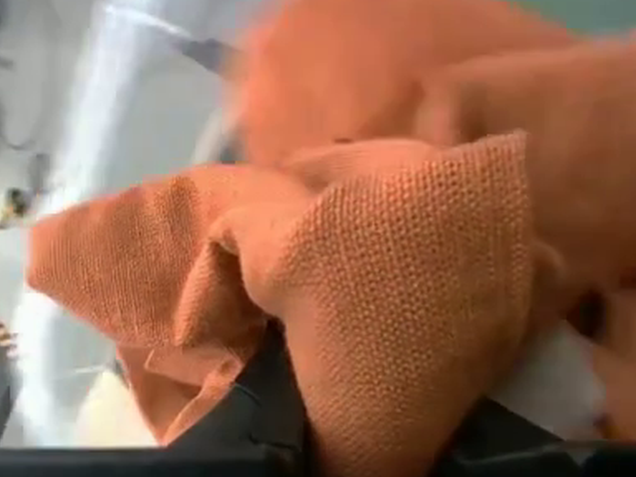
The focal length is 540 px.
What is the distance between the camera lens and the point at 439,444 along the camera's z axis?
61 millimetres

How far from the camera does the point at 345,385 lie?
69 mm

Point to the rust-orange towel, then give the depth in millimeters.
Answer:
[409,264], 66 millimeters

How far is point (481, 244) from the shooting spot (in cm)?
6.7

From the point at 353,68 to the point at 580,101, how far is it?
0.050 meters

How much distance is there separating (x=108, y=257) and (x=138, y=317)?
13mm

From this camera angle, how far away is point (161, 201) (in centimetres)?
10.2

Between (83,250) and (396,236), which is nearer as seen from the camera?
(396,236)

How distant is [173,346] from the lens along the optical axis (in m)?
0.107

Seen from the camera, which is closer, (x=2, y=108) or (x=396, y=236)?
(x=396, y=236)

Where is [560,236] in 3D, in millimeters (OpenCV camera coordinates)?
(43, 0, 99)

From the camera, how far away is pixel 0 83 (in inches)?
81.26

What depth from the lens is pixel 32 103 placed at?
6.346 ft

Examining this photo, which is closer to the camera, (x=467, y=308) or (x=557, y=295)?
(x=467, y=308)

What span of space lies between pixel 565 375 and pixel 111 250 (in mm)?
87

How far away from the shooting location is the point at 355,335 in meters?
0.069

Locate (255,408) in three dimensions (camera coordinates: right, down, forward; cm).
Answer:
(-0.8, 2.1, 6.6)

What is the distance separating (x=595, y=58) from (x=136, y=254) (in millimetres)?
93
